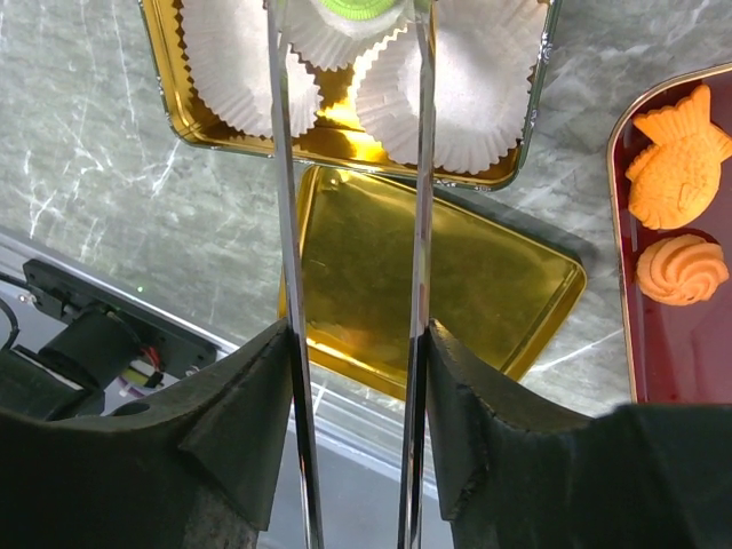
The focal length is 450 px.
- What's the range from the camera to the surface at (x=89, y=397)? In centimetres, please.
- 36.4 centimetres
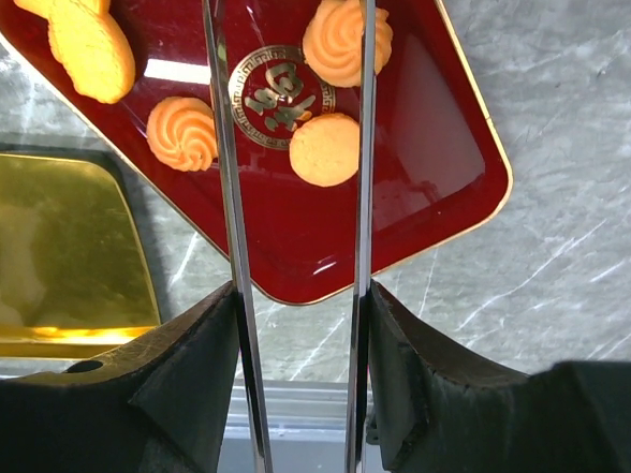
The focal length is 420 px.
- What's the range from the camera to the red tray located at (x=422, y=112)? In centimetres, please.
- 22.5 centimetres
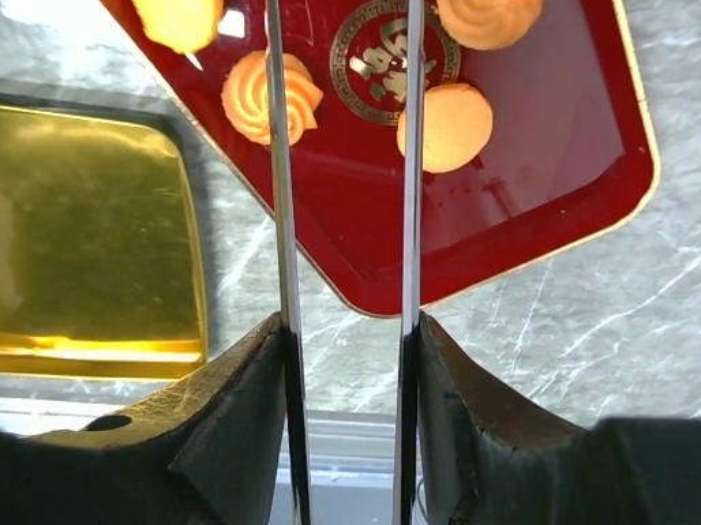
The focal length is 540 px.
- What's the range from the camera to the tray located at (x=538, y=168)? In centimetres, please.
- 25.9 centimetres
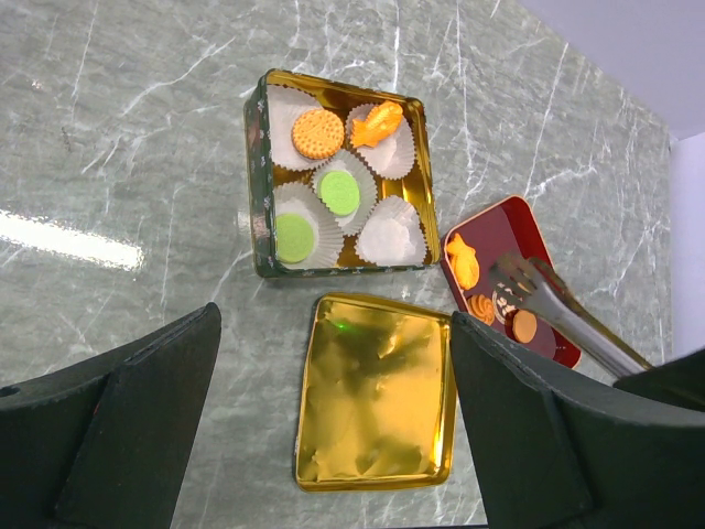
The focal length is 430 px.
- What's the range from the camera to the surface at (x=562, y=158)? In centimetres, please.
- 63.7 centimetres
